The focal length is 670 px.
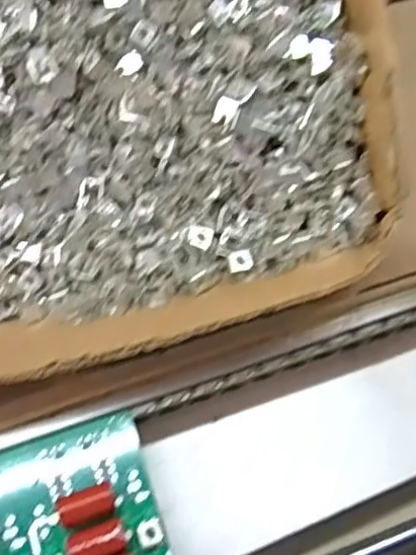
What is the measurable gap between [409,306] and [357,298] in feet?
0.112

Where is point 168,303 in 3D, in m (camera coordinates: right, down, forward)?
(-0.020, 0.013, 0.336)

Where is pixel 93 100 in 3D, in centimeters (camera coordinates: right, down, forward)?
(-5.9, -9.1, 34.5)

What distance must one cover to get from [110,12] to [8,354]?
0.575ft

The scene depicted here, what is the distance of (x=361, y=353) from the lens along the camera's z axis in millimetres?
413

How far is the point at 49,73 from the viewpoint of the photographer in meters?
0.328

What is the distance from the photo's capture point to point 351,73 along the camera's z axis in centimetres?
35.2

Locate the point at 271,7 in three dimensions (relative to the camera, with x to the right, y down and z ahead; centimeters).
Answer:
(3.3, -14.1, 34.7)

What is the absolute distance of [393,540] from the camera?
1.317 ft

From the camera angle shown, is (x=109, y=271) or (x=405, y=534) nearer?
(x=109, y=271)

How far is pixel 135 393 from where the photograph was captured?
1.166 ft

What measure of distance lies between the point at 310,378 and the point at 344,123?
153 millimetres

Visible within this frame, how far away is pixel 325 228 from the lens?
34.3 centimetres

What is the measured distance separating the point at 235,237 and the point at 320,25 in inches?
4.84

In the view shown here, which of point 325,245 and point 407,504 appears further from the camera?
point 407,504

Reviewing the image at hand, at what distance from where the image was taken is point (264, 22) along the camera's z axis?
34.3cm

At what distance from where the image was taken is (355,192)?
0.352 m

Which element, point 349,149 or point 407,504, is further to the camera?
point 407,504

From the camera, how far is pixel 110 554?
31.1cm

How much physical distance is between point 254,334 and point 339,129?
11.8 centimetres

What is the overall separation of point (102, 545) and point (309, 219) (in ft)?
0.608
